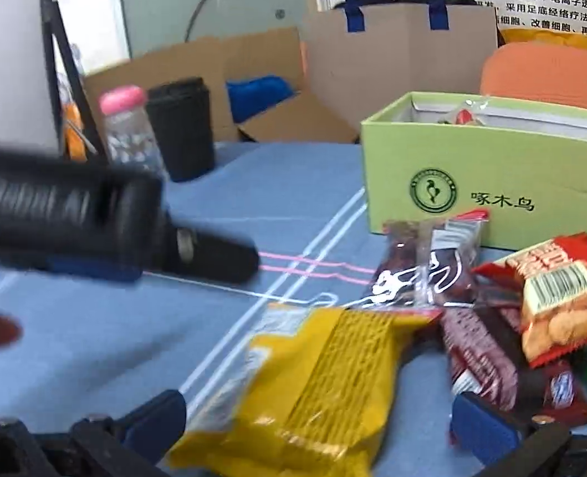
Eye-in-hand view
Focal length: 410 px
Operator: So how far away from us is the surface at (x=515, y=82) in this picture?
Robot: 0.630 metres
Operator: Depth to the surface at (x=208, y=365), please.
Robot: 0.220 metres
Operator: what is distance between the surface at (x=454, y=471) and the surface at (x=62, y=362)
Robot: 0.245 metres
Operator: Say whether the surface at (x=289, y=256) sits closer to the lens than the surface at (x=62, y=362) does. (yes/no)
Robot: No
